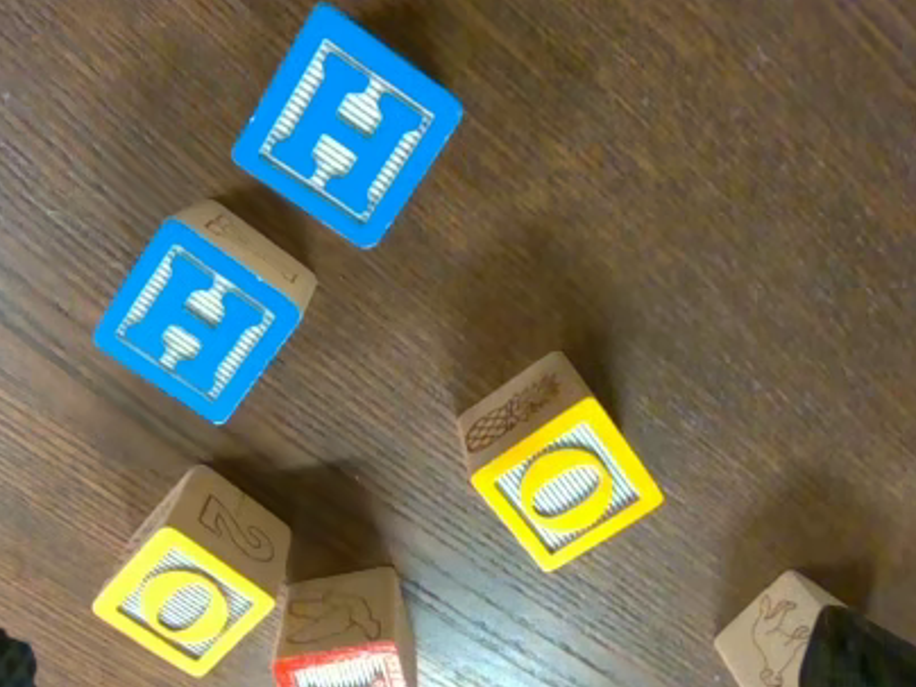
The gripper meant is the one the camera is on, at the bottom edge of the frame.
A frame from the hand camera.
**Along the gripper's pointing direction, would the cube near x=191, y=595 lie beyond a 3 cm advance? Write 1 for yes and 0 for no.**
1

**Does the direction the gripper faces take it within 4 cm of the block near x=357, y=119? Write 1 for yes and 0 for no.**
0

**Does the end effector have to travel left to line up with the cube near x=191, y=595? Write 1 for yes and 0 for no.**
1

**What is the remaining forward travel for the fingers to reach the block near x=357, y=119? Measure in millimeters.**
63 mm

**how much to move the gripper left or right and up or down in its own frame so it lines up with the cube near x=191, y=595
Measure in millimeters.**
44 mm left; 36 mm down

